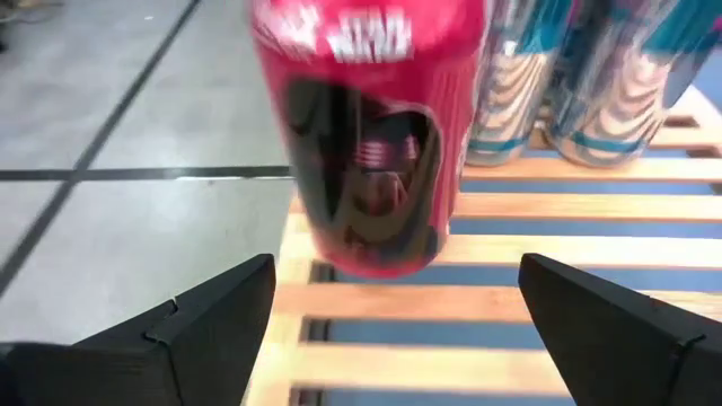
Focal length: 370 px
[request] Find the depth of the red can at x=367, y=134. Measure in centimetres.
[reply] 10.7 centimeters
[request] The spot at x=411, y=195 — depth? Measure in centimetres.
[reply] 12.6 centimeters
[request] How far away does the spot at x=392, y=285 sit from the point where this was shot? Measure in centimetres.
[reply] 17.9 centimeters
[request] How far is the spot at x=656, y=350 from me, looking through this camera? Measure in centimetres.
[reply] 6.3 centimeters
